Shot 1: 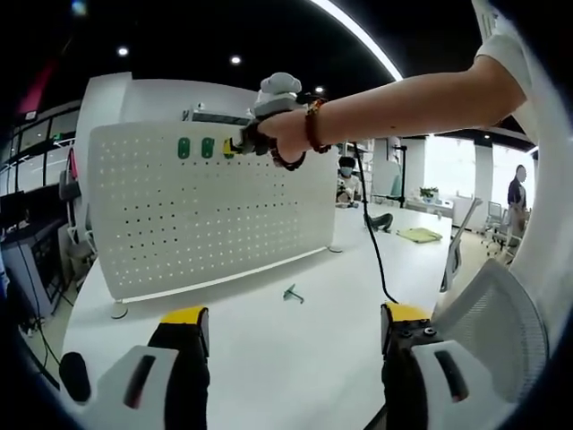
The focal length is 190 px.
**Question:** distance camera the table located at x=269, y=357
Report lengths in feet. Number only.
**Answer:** 0.7

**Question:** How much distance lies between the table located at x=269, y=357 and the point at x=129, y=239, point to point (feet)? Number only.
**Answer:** 1.1

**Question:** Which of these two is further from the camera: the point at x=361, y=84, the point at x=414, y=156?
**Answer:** point at x=414, y=156

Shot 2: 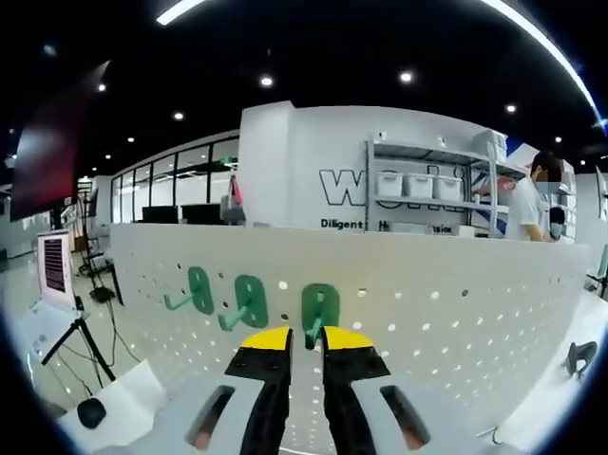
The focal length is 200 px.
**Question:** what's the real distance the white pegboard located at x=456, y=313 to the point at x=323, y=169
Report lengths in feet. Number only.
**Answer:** 8.3

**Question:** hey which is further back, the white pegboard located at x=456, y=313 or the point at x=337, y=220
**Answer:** point at x=337, y=220

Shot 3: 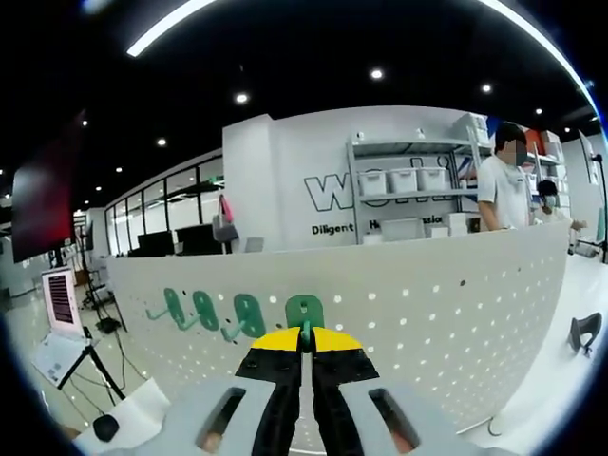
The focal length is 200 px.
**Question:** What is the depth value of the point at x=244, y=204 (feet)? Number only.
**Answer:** 8.1

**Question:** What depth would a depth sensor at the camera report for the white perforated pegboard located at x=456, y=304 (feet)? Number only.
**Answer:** 0.4

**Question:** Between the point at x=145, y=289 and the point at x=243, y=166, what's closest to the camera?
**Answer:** point at x=145, y=289

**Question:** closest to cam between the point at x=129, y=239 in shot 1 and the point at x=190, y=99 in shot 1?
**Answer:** point at x=129, y=239 in shot 1

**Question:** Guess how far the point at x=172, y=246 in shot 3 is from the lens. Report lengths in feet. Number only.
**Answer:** 7.8

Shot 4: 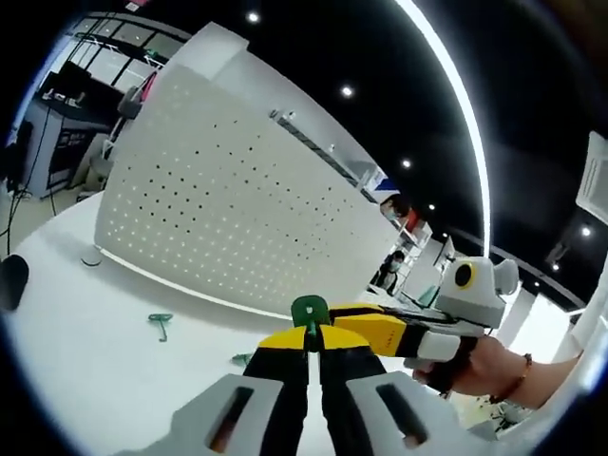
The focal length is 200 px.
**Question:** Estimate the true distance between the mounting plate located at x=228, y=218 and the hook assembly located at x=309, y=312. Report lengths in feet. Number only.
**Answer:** 0.9

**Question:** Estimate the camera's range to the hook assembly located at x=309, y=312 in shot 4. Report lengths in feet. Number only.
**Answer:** 0.4

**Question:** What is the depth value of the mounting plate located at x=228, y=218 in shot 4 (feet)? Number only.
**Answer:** 1.1

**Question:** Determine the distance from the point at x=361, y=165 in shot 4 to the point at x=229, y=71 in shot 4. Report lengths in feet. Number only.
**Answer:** 8.2

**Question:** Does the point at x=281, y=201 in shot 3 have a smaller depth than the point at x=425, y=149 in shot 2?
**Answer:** No

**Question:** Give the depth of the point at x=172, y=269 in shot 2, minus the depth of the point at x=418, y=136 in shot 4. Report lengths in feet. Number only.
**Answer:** -7.6

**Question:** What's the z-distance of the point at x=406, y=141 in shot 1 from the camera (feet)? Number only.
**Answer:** 15.4

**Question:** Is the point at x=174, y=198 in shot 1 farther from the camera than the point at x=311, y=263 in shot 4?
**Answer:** No

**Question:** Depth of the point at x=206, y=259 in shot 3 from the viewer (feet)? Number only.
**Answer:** 0.5

